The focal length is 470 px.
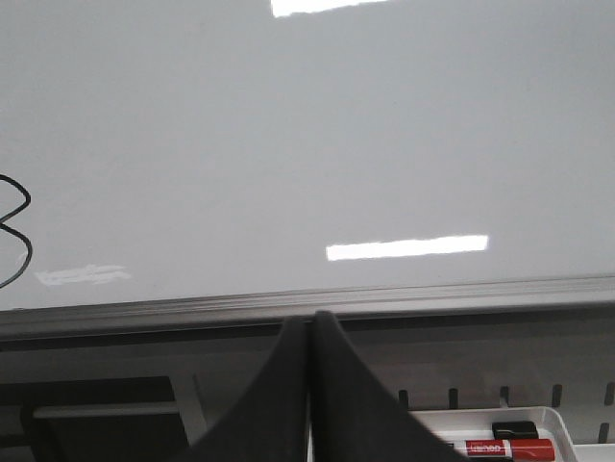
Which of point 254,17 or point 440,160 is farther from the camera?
point 254,17

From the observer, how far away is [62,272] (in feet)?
1.146

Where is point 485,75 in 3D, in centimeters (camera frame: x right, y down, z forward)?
(11.8, -9.9, 32.2)

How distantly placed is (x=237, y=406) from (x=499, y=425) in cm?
37.3

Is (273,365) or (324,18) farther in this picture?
(324,18)

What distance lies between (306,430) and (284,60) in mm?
313

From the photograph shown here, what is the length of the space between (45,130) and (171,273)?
153mm

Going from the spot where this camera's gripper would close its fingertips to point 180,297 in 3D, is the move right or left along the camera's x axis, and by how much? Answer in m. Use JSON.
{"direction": "left", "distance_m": 0.094}

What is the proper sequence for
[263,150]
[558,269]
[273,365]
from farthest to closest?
[263,150], [558,269], [273,365]

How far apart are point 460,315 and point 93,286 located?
25.9cm

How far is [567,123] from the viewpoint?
31.1 cm

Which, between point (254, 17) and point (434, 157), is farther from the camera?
point (254, 17)

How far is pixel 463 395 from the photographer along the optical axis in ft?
1.237

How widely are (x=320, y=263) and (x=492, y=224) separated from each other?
0.116 metres

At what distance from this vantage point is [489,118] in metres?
0.318

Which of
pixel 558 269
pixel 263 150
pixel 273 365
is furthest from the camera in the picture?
pixel 263 150

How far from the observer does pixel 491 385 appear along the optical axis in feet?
1.211

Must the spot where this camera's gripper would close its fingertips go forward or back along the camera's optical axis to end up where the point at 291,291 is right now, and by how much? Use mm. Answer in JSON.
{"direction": "forward", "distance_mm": 206}

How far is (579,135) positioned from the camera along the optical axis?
30.9 centimetres

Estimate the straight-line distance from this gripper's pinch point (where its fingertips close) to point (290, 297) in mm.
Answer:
205

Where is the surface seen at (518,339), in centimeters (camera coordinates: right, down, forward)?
(14.8, 8.4, 33.8)

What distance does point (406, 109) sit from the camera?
327 mm

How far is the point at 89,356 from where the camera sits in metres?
0.362

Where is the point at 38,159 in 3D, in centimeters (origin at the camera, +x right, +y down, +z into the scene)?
(-20.9, -4.7, 36.4)

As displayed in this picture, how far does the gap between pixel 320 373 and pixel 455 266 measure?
0.242m

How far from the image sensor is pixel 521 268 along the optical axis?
0.305 meters

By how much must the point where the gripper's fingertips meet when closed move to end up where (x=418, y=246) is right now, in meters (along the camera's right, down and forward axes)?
(0.071, -0.014, 0.198)
